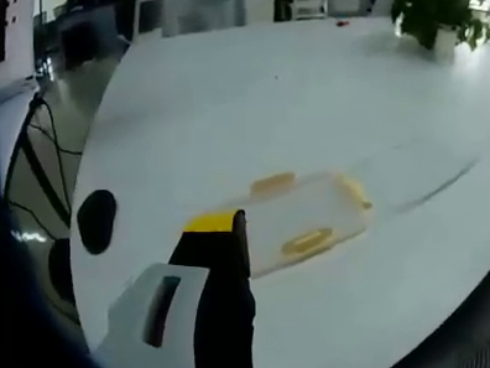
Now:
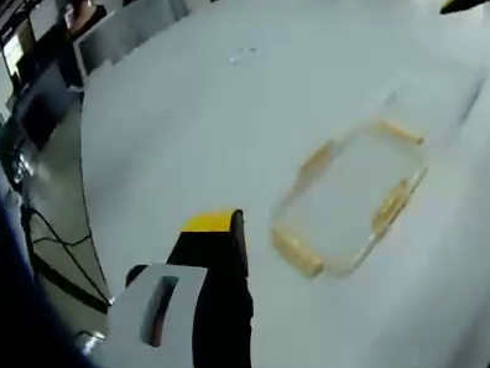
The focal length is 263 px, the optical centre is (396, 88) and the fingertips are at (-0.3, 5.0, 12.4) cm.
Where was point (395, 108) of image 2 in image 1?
[366, 170]
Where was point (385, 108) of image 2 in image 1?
[358, 167]
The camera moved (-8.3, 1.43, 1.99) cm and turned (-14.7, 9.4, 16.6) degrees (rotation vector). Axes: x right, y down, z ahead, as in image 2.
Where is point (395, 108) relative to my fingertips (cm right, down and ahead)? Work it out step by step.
Match in image 1: (366, 170)
Lens distortion: small
Without the rotation = (366, 170) rotated by (14.7, -9.4, -16.6) degrees = (339, 113)
Shift in x = 339 - 395 = -56 px
Pixels from centre = 339 - 396 = -57 px
Depth = (focal length * move right - pixels from centre * move ahead) / shift = (263 * (-8.3) - (-57) * 1.99) / (-56) = (-2182.9 - (-113.43)) / (-56) = -2069.47 / (-56) = 37.0 cm
Right of the camera = (x - centre x) * depth / focal length = (395 - 396) * 37.0 / 263 = -0.1 cm
Down from the camera = (y - centre y) * depth / focal length = (108 - 88) * 37.0 / 263 = 2.8 cm
From the fingertips = (right, down, depth) - fingertips = (-0.1, 2.8, 37.0) - (-0.3, 5.0, 12.4) = (0.2, -2.2, 24.6) cm
Is that point where the fingertips would close? no
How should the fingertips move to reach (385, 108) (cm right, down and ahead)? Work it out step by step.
Match in image 1: (358, 167)
Lens distortion: small
Without the rotation = (358, 167) rotated by (14.7, -9.4, -16.6) degrees = (330, 113)
Shift in x = 330 - 385 = -55 px
Pixels from centre = 330 - 396 = -66 px
Depth = (focal length * move right - pixels from centre * move ahead) / shift = (263 * (-8.3) - (-66) * 1.99) / (-55) = (-2182.9 - (-131.34)) / (-55) = -2051.56 / (-55) = 37.3 cm
Right of the camera = (x - centre x) * depth / focal length = (385 - 396) * 37.3 / 263 = -1.6 cm
Down from the camera = (y - centre y) * depth / focal length = (108 - 88) * 37.3 / 263 = 2.8 cm
From the fingertips = (right, down, depth) - fingertips = (-1.6, 2.8, 37.3) - (-0.3, 5.0, 12.4) = (-1.3, -2.2, 24.9) cm
Is that point where the fingertips would close? no
